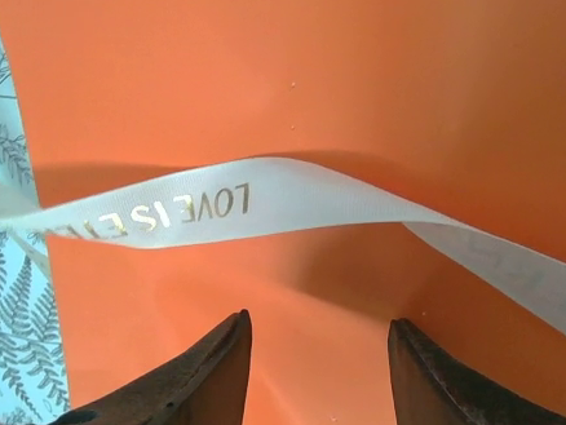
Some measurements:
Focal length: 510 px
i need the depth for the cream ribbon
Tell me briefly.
0.154 metres or so.
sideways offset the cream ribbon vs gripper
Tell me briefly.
Should be 0.019 metres to the left.
